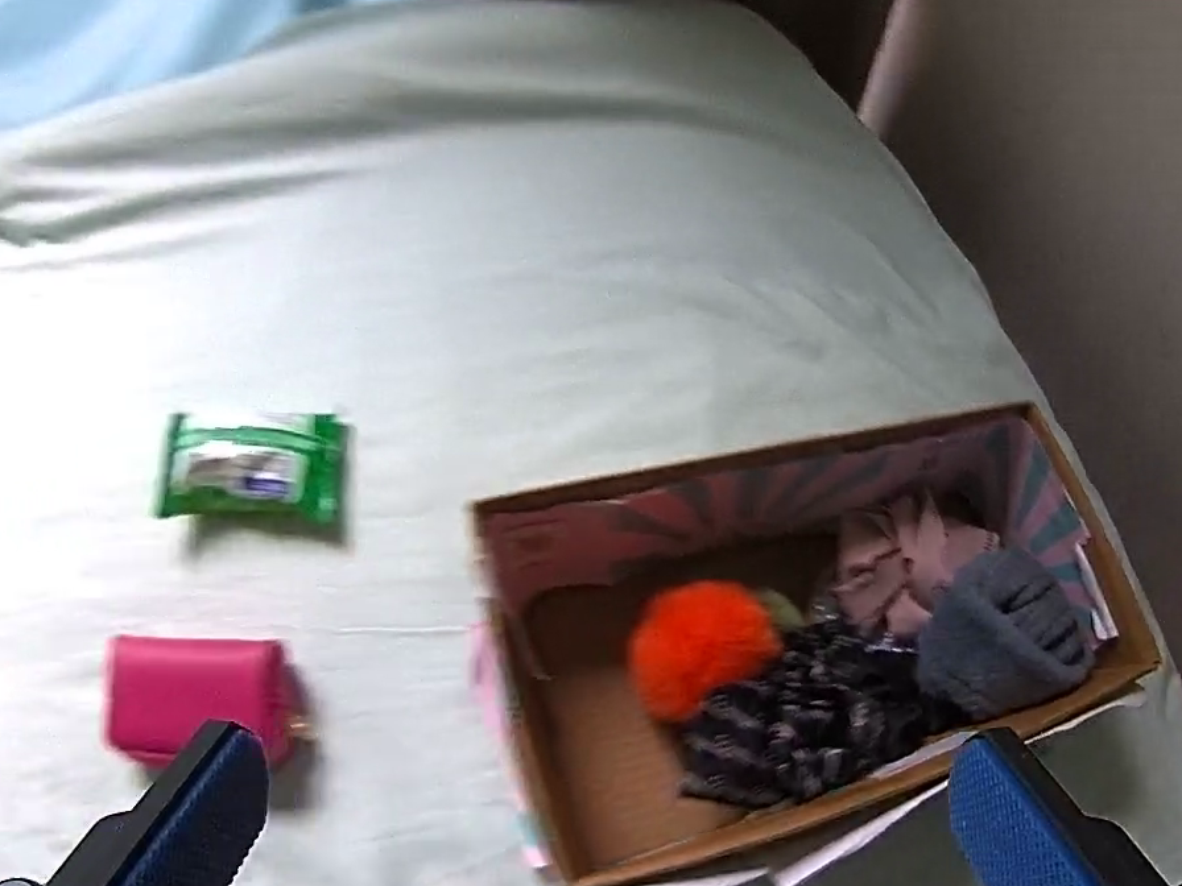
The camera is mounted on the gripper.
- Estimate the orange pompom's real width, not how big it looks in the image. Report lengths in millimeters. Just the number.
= 73
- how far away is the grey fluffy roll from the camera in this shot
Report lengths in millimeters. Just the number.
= 343
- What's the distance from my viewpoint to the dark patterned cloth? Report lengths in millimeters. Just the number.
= 344
